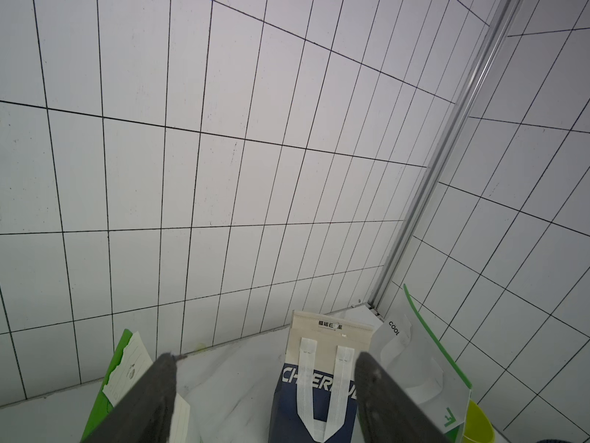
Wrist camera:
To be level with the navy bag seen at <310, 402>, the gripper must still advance 16.0 centimeters.
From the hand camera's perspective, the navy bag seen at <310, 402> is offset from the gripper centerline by 31.2 centimeters down.
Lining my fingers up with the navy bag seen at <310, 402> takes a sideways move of 7.7 centimeters right.
